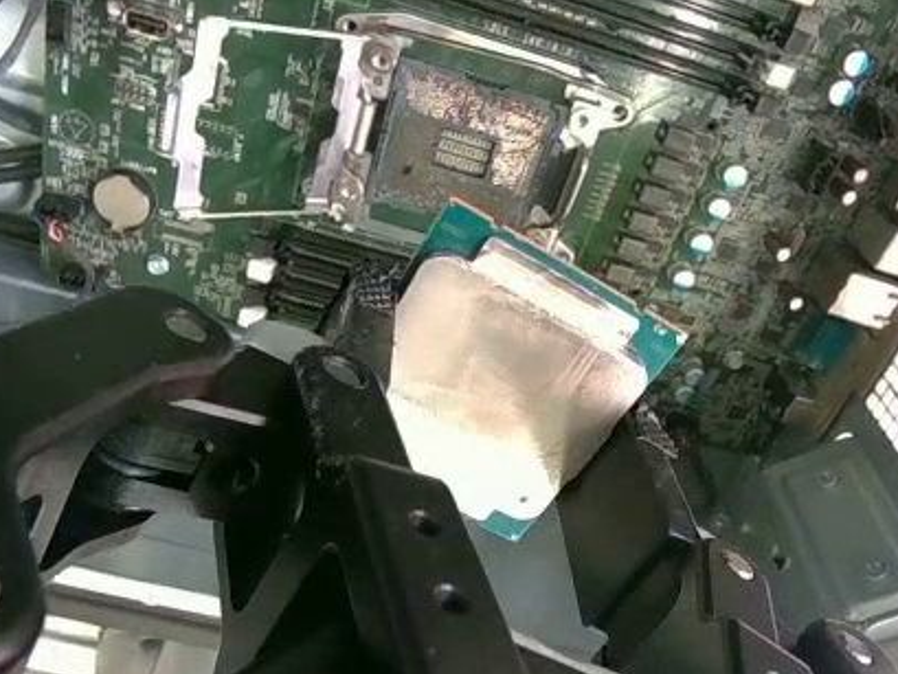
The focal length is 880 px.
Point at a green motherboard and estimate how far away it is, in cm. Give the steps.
Pixel: (672, 93)
Endpoints: (47, 178), (892, 178)
Size in the image = 892 - 47 = 845 px
Physical size ≈ 30.0 cm
Distance from the camera = focal length * physical size / size in the image = 880 * 30.0 / 845 = 31.2 cm
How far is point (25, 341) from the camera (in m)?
0.087
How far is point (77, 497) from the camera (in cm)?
9.8
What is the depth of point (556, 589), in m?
0.281
